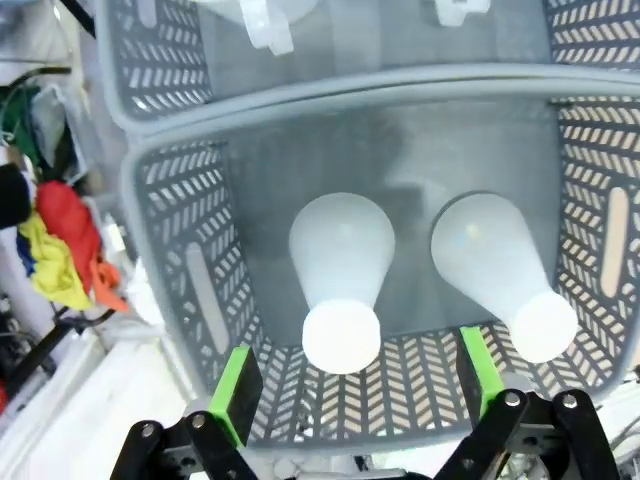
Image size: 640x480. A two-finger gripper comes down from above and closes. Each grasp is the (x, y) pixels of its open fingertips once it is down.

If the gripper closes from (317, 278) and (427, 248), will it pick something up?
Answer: No

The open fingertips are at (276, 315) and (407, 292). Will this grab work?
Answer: Yes

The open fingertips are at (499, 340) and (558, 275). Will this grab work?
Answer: Yes

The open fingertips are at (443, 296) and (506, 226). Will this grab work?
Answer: No

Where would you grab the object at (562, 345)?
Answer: [[484, 350], [557, 252]]

